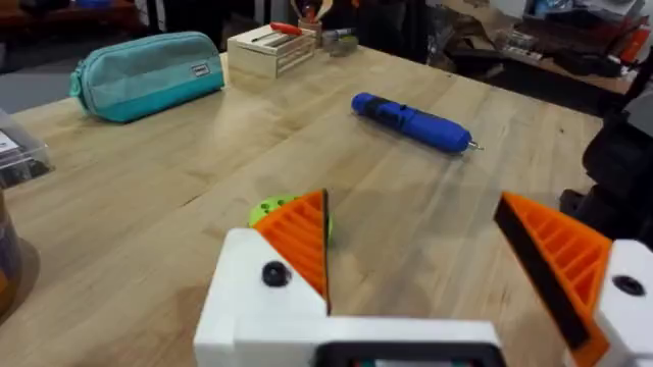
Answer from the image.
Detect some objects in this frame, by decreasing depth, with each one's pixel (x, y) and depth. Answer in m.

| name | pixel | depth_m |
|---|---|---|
| wooden box | [262, 51] | 0.715 |
| blue electric screwdriver | [441, 134] | 0.569 |
| teal pencil case | [131, 81] | 0.524 |
| lime green ball | [270, 204] | 0.404 |
| clear plastic box | [23, 157] | 0.399 |

